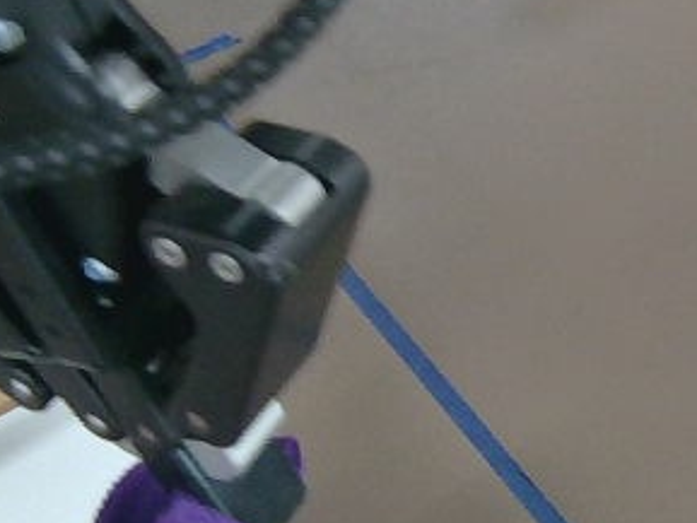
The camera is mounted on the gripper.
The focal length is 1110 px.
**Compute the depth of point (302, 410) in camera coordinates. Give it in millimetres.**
488 mm

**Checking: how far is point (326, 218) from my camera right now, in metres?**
0.182 m

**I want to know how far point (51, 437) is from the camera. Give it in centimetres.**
48.7 cm

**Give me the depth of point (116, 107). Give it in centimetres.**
15.8 cm

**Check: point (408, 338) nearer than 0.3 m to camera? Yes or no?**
no

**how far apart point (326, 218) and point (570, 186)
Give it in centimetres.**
39.7 cm

